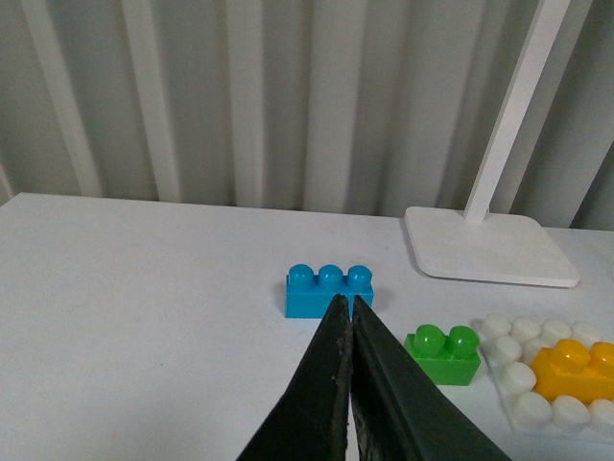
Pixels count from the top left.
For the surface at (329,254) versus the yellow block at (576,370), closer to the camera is the yellow block at (576,370).
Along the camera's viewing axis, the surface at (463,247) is 562 millimeters out.
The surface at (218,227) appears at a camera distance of 606 millimeters.
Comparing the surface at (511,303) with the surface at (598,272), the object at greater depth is the surface at (598,272).
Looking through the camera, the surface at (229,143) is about 652 millimeters away.
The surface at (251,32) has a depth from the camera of 534 millimeters.
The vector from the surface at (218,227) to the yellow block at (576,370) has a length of 483 millimeters.
